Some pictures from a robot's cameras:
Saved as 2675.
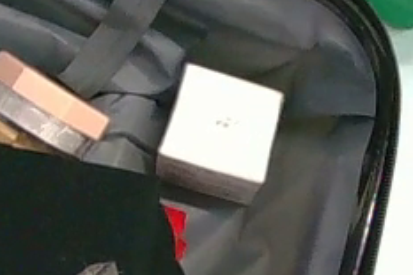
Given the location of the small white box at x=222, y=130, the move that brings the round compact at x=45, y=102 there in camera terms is 83 mm to the right, 11 mm down and 41 mm forward.
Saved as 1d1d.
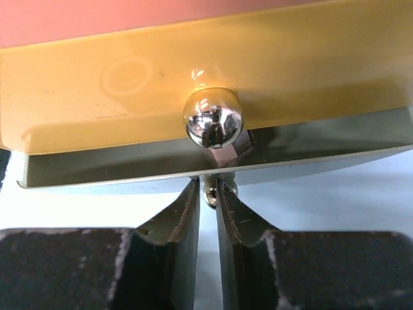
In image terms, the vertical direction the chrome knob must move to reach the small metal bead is down.
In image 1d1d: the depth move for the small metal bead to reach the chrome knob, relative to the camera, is closer
